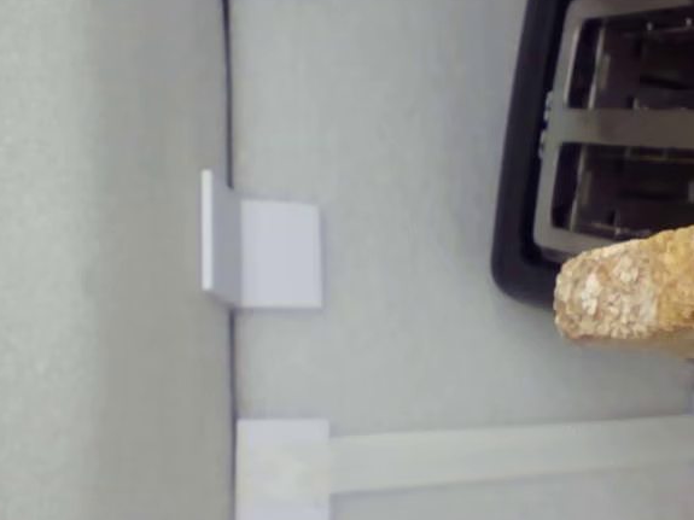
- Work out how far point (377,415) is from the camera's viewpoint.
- 0.613 m
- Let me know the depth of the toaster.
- 0.562 m
